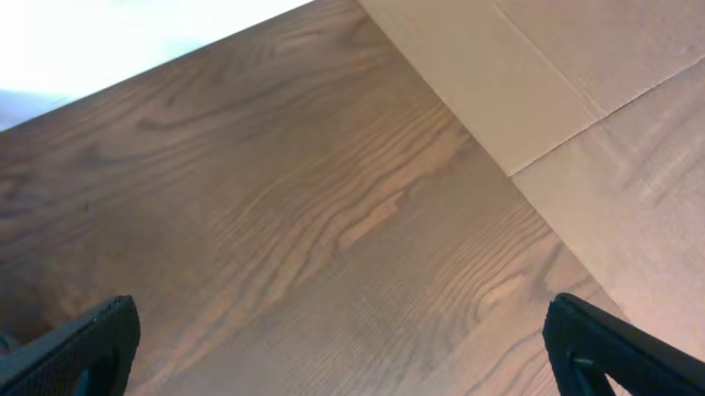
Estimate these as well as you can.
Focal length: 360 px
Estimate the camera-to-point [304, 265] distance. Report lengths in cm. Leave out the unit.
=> 44.1
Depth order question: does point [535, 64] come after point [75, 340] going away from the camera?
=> yes
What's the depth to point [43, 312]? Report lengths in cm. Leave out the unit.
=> 37.4
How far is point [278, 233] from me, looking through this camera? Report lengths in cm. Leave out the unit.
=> 44.7
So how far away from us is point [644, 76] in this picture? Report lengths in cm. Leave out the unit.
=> 47.9
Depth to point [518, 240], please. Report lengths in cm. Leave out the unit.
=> 50.8
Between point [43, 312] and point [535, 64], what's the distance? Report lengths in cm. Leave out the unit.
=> 63.3
